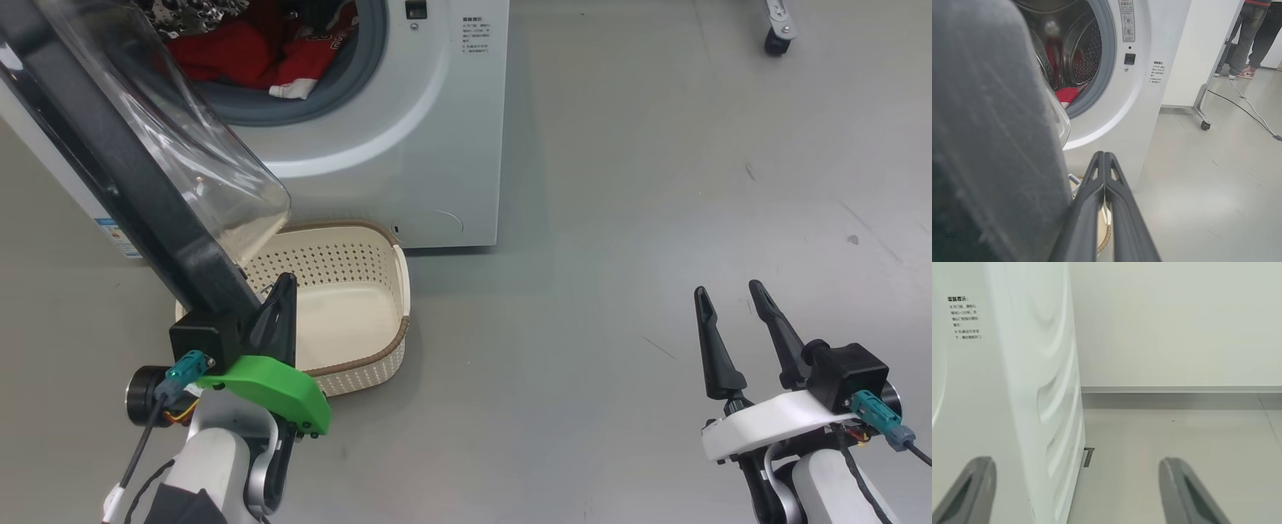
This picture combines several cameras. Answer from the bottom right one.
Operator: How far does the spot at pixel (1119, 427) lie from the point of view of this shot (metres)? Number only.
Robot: 1.144
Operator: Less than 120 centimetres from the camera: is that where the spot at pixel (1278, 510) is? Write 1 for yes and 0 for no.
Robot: 1
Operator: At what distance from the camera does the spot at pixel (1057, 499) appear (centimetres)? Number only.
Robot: 67.6
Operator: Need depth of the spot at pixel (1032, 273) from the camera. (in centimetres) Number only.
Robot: 57.7
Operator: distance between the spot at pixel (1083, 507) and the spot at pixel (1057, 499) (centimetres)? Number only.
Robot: 17.8
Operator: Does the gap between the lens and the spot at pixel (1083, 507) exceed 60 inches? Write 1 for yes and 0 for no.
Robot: 0
